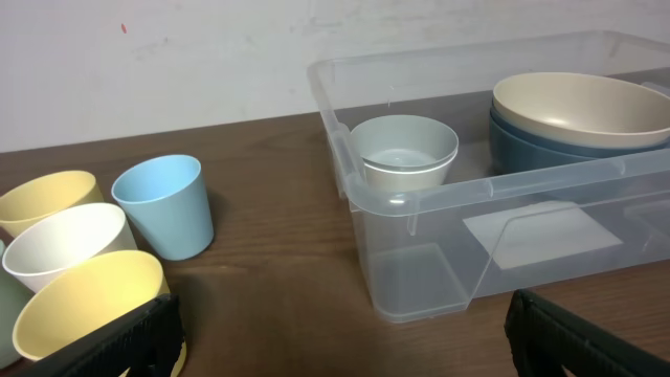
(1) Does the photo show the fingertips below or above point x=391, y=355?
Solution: In the photo, the fingertips are above point x=391, y=355.
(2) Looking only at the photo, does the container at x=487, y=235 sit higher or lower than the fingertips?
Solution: The container at x=487, y=235 is higher in the photo.
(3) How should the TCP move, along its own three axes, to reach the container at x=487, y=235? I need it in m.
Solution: Measured from the fingertips in the gripper frame, the container at x=487, y=235 lies 0.096 meters to the right, 0.048 meters down and 0.110 meters forward.
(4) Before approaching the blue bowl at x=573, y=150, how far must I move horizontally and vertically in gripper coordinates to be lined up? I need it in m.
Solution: In gripper coordinates, pointing the fingers straight at the blue bowl at x=573, y=150 calls for a shift of 0.213 meters to the right and 0.030 meters down.
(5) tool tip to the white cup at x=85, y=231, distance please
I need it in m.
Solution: About 0.283 meters.
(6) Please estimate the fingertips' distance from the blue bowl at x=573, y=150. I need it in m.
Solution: 0.307 meters from the fingertips.
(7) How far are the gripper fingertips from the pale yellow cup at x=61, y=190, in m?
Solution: I'd put it at 0.348 meters.
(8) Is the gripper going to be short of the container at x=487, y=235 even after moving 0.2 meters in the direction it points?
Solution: no
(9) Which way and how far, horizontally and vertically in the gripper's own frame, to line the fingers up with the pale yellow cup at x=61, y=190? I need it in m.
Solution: The gripper should go 0.263 meters to the left and 0.070 meters down.
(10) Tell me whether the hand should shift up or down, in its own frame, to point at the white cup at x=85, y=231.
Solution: For pointing at the white cup at x=85, y=231, the required vertical shift in the end effector's frame is down.
